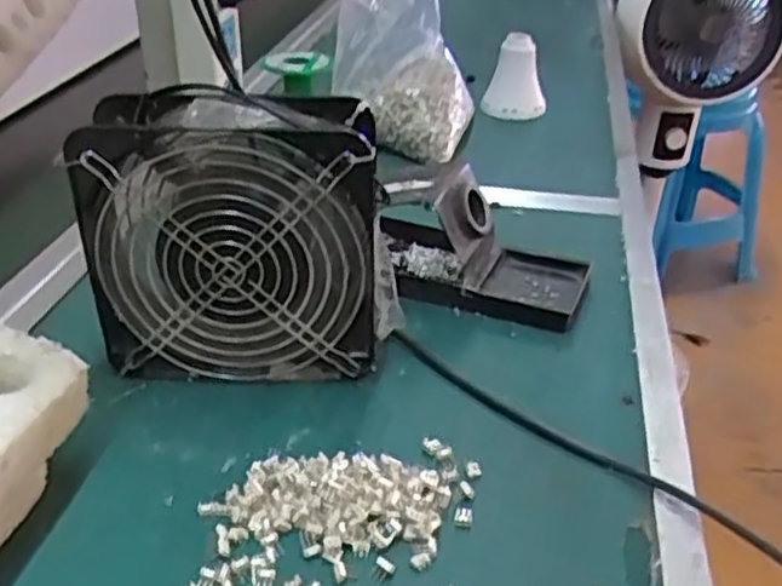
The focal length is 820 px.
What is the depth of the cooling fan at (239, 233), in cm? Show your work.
Edge pixels: (76, 218), (377, 218)
Actual size ≈ 16.5 cm
Size in the image = 377 − 76 = 301 px
Distance = focal length × actual size ÷ size in the image = 820 × 16.5 ÷ 301 = 45.0 cm
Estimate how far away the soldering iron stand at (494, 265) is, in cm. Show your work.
Edge pixels: (381, 219), (589, 267)
Actual size ≈ 14.3 cm
Size in the image = √((589 − 381)² + (267 − 219)²) = 213 px
Distance = focal length × actual size ÷ size in the image = 820 × 14.3 ÷ 213 = 55.1 cm
